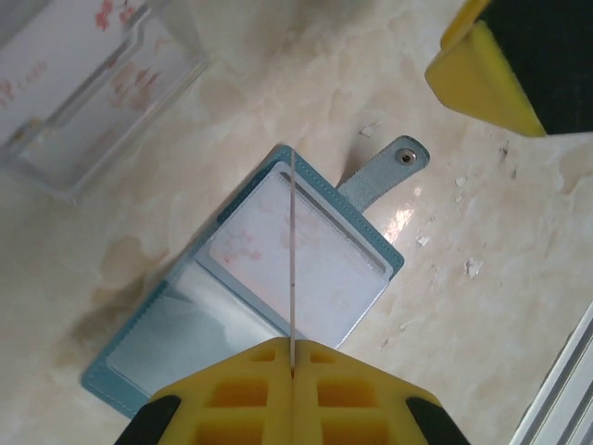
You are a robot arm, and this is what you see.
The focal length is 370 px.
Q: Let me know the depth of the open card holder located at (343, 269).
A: About 0.206 metres
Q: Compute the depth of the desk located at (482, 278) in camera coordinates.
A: About 0.245 metres
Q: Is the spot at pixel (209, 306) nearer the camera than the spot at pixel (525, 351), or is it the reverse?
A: The spot at pixel (209, 306)
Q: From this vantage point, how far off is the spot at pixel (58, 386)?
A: About 0.184 metres
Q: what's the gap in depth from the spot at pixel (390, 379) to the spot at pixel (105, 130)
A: About 0.107 metres
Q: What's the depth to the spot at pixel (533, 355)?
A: About 0.258 metres
